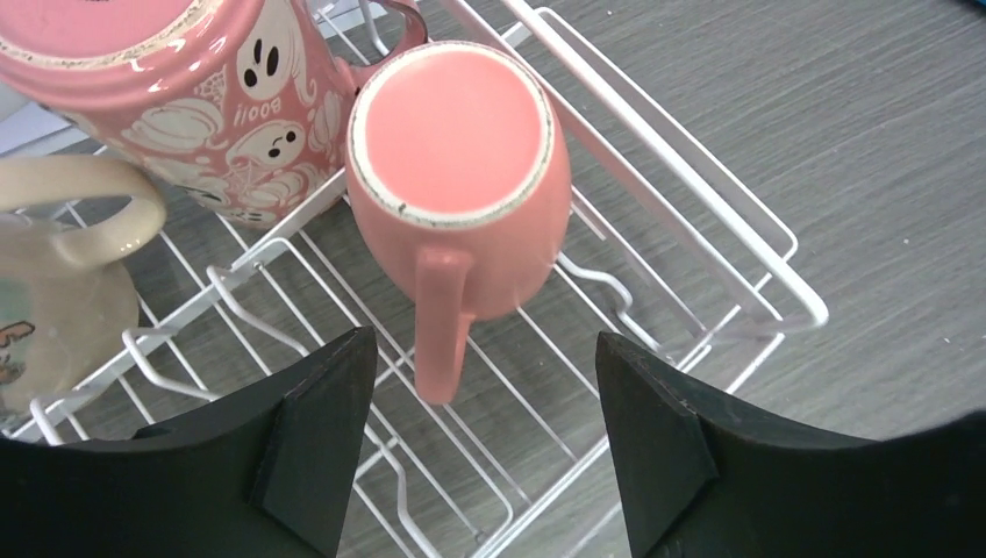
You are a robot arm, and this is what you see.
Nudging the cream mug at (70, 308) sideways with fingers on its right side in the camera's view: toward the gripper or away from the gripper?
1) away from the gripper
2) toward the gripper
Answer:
1
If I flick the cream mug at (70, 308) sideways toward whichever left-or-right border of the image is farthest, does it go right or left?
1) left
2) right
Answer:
2
